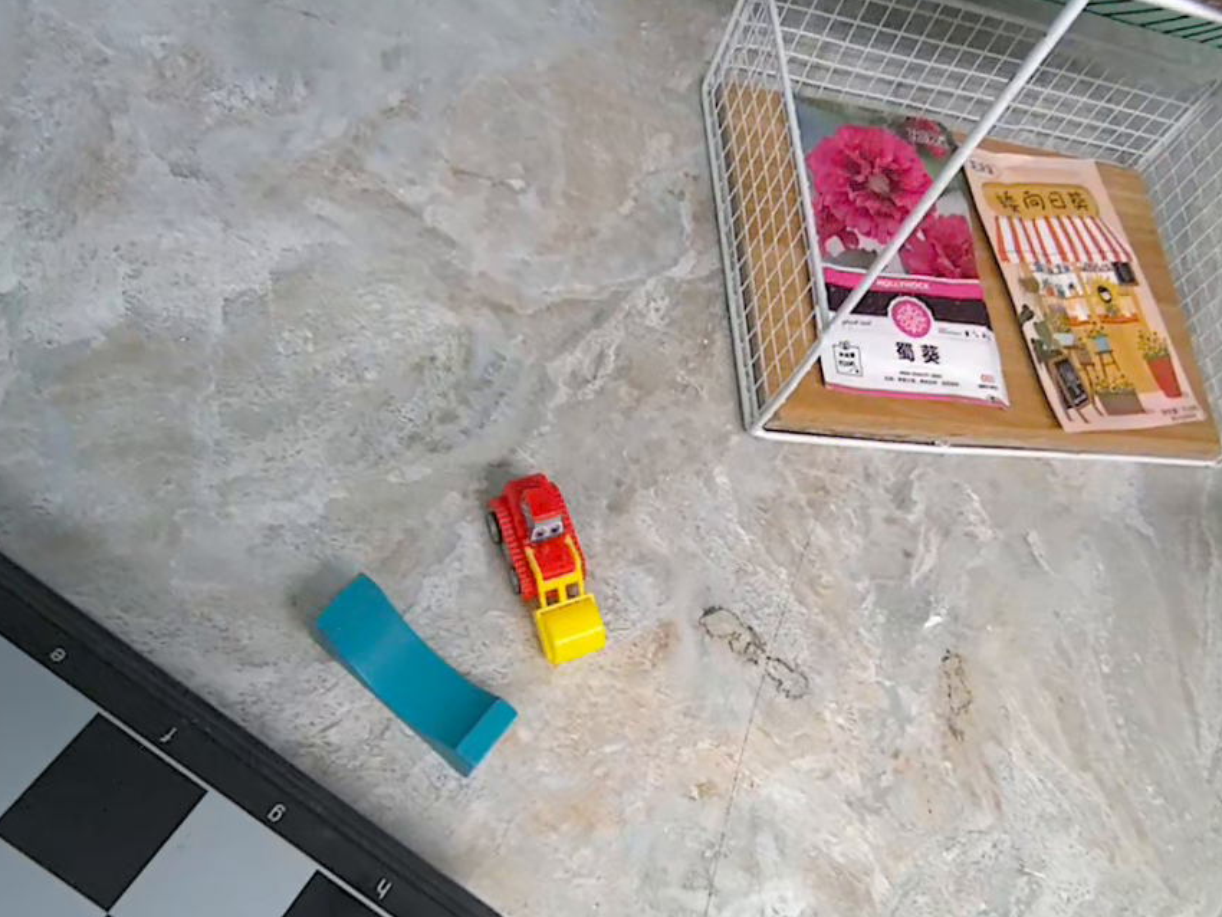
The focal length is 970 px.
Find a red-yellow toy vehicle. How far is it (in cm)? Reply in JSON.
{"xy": [528, 516], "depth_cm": 38.3}
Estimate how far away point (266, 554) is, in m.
0.369
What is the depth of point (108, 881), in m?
0.287
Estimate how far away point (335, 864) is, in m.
0.313
